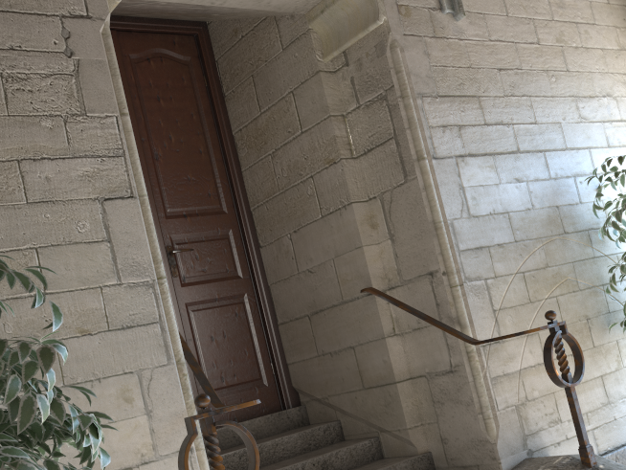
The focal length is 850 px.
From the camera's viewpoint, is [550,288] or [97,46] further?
[550,288]

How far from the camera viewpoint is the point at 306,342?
13.6 feet

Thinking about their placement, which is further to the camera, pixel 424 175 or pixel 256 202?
pixel 256 202

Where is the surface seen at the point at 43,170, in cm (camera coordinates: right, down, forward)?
(-80, -19, 255)

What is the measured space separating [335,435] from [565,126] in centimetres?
187

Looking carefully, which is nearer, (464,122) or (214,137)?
(464,122)

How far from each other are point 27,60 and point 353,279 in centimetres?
175

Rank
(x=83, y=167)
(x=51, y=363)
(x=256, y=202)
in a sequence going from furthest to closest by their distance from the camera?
(x=256, y=202) > (x=83, y=167) > (x=51, y=363)

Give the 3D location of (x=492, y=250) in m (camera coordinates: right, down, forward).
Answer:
(0.77, 0.07, 3.65)

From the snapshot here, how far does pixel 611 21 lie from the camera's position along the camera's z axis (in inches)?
185

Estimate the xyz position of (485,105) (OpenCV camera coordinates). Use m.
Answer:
(0.78, -0.58, 3.87)

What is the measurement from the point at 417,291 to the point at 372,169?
1.90ft

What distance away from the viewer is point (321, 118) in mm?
3889

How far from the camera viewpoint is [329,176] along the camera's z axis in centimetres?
388

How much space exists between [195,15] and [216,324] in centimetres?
149

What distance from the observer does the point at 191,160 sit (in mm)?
4308

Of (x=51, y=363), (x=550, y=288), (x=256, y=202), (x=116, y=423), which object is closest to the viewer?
(x=51, y=363)

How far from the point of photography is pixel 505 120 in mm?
3931

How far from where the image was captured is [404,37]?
366 centimetres

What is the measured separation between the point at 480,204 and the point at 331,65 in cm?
93

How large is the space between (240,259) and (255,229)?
0.60 ft

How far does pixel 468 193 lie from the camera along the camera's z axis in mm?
3651

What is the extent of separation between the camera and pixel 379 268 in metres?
3.77
